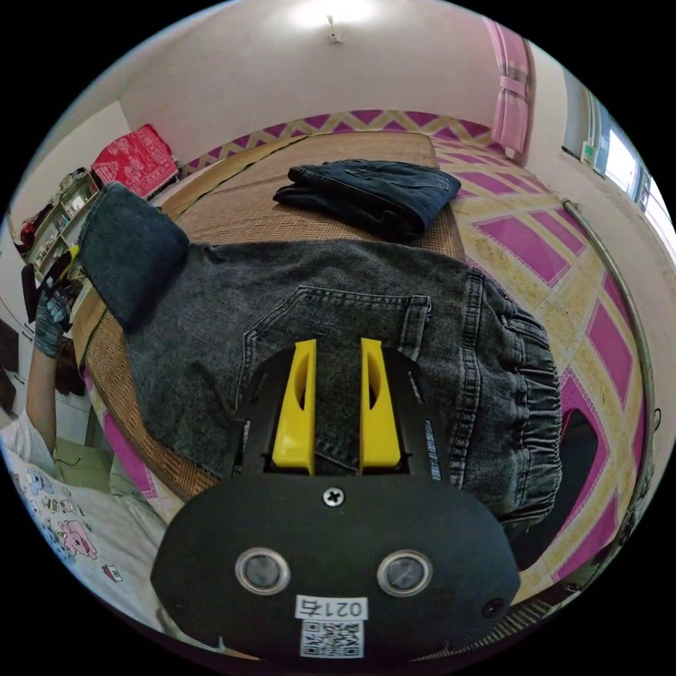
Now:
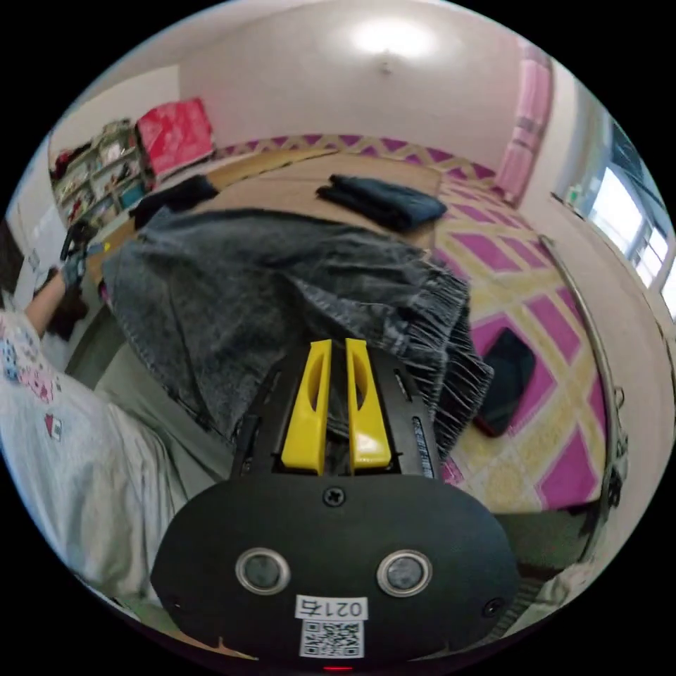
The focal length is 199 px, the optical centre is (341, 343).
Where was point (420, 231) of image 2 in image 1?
[439, 234]
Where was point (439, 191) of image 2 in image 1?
[437, 160]
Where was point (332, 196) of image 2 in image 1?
[297, 202]
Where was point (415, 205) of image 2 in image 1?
[420, 192]
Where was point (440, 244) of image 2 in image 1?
[470, 248]
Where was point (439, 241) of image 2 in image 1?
[467, 243]
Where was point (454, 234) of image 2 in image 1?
[481, 224]
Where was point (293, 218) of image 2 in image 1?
[244, 256]
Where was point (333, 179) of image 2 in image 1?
[292, 174]
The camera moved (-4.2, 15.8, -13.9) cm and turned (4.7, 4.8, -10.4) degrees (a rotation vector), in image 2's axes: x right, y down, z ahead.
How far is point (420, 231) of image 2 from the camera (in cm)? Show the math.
Match in image 1: (439, 234)
Lens distortion: too large to triangulate
Depth by eye ≈ 43.6 cm
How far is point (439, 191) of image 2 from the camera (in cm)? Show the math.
Match in image 1: (437, 160)
Lens distortion: too large to triangulate
Depth by eye ≈ 73.5 cm
